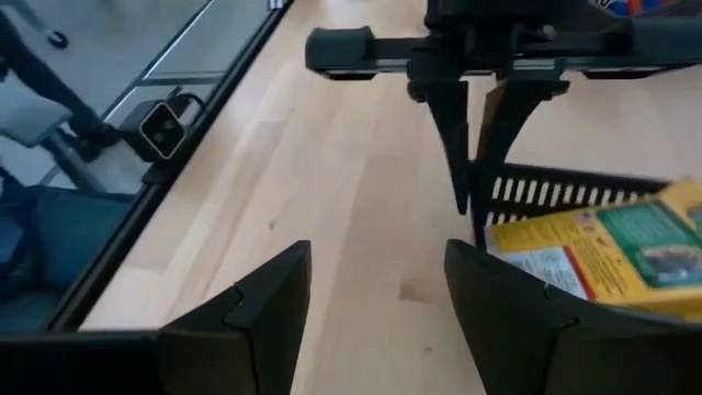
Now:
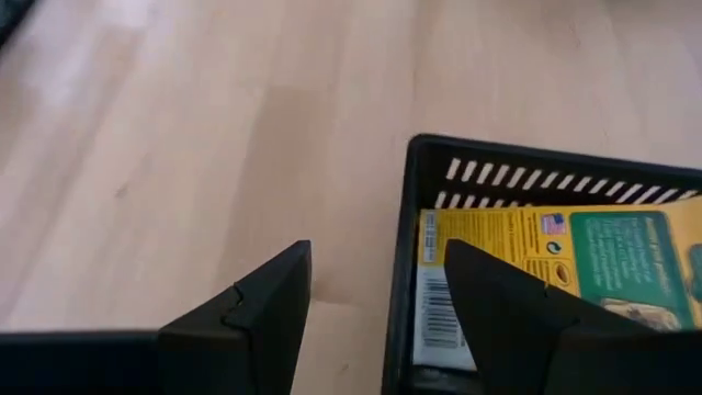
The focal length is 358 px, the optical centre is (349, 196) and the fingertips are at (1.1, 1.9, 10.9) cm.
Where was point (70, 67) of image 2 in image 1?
[241, 145]
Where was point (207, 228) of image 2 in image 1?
[328, 250]
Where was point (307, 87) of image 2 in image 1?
[398, 153]
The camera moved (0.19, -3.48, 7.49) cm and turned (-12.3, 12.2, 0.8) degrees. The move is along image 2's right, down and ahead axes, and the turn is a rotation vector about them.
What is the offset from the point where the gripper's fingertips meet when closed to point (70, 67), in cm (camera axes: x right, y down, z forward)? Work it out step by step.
Match in image 1: (241, 145)
Lens distortion: small
Corrected for the turn = (241, 145) rotated by (12.3, -12.2, -0.8) degrees = (139, 55)
Shift in x = 139 − 70 = 69 px
Pixels from centre = 139 − 349 = -210 px
Depth = (focal length × move right − pixels from centre × move ahead) ÷ shift = (358 × 0.19 − (-210) × 7.49) ÷ 69 = (68.02 − (-1572.9)) ÷ 69 = 1640.92 ÷ 69 = 23.8 cm
Right of the camera ≈ -18.8 cm
Down from the camera ≈ -8.6 cm
From the fingertips = (right, down, depth) − fingertips = (-18.8, -8.6, 23.8) − (1.1, 1.9, 10.9) = (-19.9, -10.5, 12.9) cm
Between the fingers? no
